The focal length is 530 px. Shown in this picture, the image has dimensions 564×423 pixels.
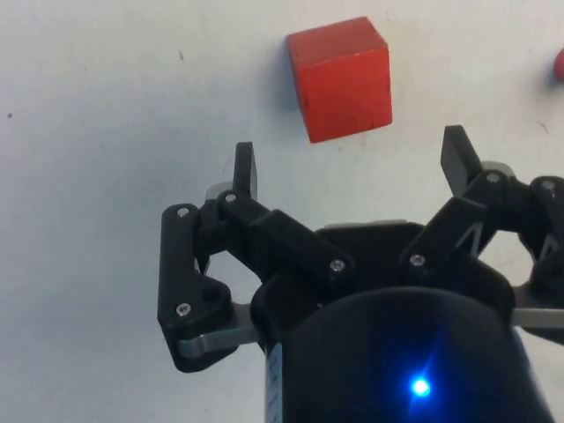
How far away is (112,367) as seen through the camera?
0.493m

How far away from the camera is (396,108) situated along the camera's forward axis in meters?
0.360

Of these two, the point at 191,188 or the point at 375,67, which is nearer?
the point at 375,67

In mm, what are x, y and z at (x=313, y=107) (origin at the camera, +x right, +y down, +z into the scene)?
(16, -63, 297)

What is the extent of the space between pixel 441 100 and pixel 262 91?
0.394ft

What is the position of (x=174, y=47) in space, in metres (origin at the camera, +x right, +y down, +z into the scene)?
(-0.065, -0.103, 0.318)

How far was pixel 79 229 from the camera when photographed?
0.393m

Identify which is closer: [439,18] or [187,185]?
[439,18]

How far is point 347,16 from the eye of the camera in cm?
31.8

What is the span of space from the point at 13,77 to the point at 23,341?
0.241 metres

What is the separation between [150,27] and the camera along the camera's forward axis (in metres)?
0.310

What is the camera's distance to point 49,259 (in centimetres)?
40.7

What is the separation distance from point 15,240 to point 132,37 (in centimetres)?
17.9

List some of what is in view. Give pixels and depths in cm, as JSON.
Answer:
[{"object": "cube", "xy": [339, 77], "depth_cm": 28.7}]

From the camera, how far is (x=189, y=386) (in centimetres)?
52.6

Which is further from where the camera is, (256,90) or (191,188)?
(191,188)

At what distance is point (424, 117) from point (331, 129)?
0.304 feet

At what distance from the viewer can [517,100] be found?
367 mm
